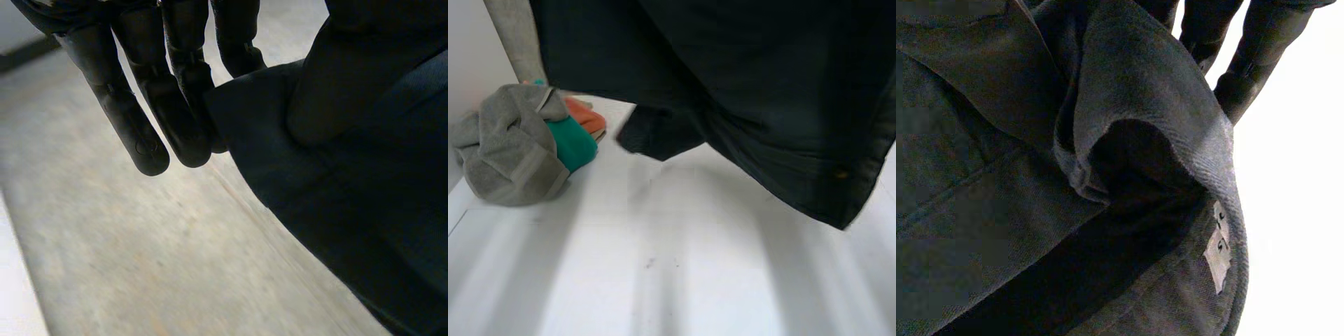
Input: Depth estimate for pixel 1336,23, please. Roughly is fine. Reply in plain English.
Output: From where the picture was taken, pixel 1336,23 is about 83 cm away.
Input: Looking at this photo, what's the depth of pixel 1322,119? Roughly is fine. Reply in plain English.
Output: Looking through the camera, pixel 1322,119 is about 80 cm away.
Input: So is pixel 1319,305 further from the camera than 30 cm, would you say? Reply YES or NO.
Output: YES
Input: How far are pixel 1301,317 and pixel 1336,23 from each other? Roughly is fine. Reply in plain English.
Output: The direct distance between pixel 1301,317 and pixel 1336,23 works out to 72 cm.
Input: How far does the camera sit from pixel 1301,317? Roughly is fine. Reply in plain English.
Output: The camera is separated from pixel 1301,317 by 73 cm.
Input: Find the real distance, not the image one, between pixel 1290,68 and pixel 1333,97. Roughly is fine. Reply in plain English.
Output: Taking depth into account, pixel 1290,68 and pixel 1333,97 are 12 cm apart.
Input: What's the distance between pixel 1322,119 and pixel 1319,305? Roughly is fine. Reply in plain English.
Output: The distance from pixel 1322,119 to pixel 1319,305 is 43 cm.
